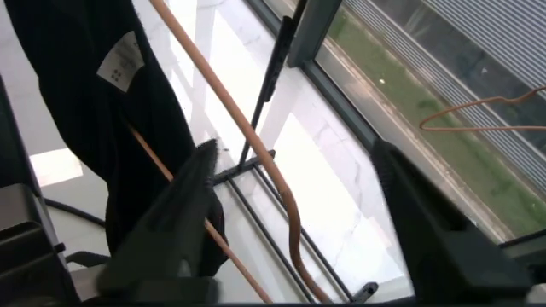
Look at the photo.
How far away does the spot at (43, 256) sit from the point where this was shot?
27.5 centimeters.
